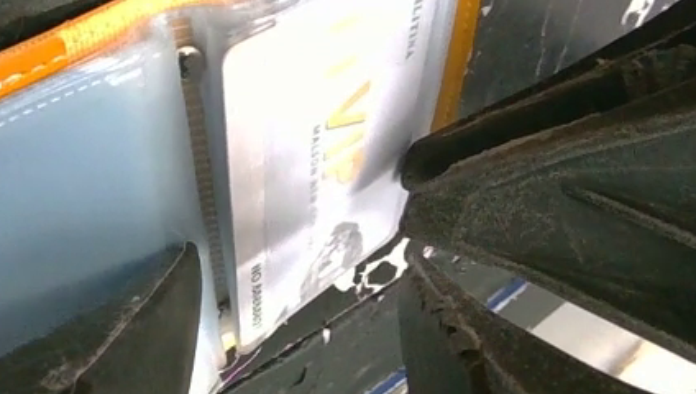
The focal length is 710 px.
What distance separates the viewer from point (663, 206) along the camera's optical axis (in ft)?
0.48

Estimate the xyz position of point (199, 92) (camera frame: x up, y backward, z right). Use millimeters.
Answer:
(18, -124, -26)

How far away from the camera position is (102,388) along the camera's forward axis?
80 mm

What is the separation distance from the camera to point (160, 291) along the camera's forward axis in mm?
114

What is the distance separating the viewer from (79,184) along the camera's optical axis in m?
0.12

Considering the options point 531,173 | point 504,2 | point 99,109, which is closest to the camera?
point 99,109

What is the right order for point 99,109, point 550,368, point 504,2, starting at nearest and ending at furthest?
point 550,368, point 99,109, point 504,2

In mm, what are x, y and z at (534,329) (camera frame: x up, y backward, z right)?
(-78, -430, 110)

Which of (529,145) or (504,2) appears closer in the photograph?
(529,145)

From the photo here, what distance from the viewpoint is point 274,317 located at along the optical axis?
180 mm

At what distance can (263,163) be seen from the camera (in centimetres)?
14.1

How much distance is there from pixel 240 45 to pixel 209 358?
8.2 centimetres

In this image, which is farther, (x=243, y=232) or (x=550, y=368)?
(x=243, y=232)

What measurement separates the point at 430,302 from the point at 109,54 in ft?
0.21

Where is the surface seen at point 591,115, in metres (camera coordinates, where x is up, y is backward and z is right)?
(0.016, -0.146, 0.049)

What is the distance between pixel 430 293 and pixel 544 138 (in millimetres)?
48

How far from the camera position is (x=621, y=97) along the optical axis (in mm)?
157

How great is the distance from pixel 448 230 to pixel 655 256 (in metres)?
0.04

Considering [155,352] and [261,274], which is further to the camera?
[261,274]

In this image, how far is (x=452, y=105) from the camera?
19.7cm

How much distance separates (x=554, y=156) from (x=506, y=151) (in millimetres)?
10

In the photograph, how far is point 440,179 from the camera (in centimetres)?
15.4
